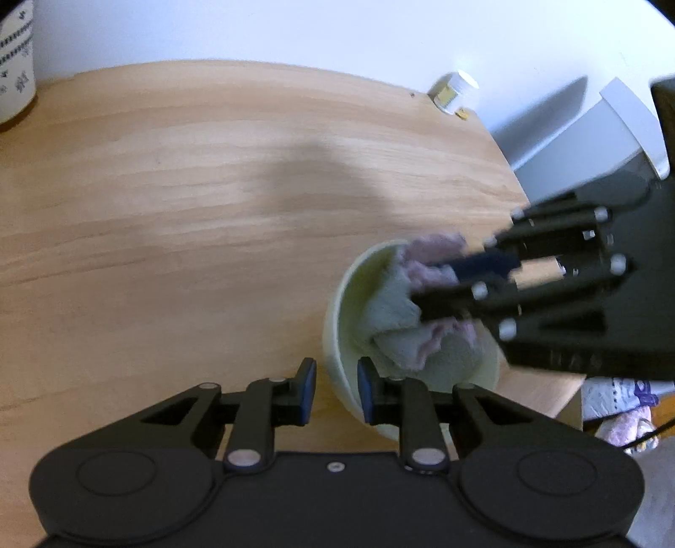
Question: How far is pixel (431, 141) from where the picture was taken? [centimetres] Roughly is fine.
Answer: The distance between the lens and pixel (431, 141) is 36 centimetres.

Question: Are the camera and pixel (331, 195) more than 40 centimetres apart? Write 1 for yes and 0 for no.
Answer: 0

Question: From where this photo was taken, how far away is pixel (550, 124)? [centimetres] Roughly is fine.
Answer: The distance between the lens and pixel (550, 124) is 50 centimetres.

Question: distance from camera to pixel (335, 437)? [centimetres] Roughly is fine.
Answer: As far as I can tell, pixel (335, 437) is 19 centimetres from the camera.

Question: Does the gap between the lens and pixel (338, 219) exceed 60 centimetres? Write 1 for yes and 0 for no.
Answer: 0

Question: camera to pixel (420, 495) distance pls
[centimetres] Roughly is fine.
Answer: The depth of pixel (420, 495) is 5 centimetres.

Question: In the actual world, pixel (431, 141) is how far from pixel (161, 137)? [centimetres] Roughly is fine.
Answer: The estimated distance from pixel (161, 137) to pixel (431, 141) is 31 centimetres.

